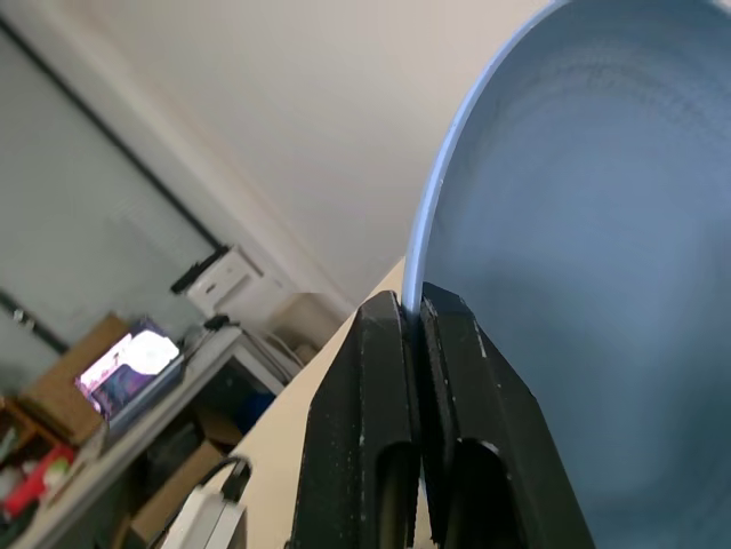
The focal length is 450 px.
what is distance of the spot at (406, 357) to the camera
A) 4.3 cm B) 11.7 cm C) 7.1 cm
C
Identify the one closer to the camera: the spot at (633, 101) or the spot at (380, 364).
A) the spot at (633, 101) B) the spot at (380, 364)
B
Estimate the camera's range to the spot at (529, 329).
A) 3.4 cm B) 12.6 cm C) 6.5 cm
B
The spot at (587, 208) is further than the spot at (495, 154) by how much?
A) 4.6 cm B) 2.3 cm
B
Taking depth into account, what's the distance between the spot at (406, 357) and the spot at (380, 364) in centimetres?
0.5 cm.
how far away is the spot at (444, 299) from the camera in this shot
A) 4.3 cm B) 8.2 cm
B
